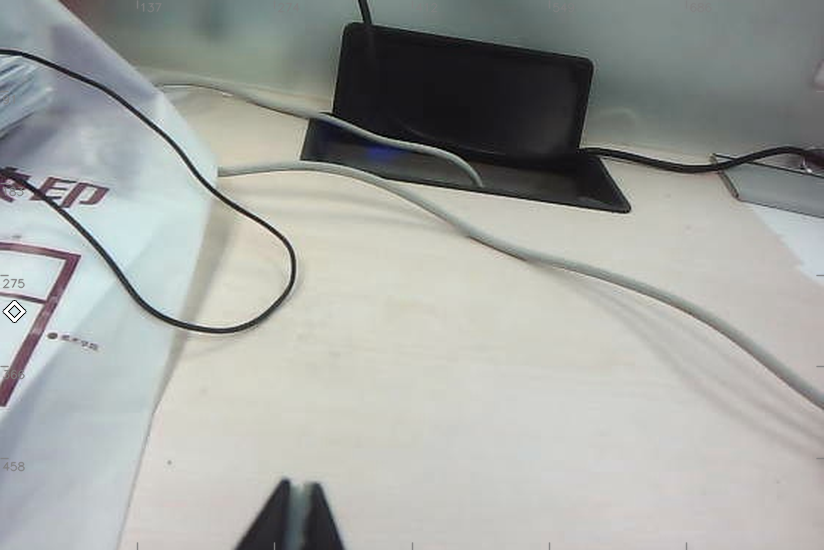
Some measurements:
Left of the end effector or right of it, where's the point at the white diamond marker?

left

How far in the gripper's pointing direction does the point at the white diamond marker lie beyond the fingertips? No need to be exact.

17 centimeters

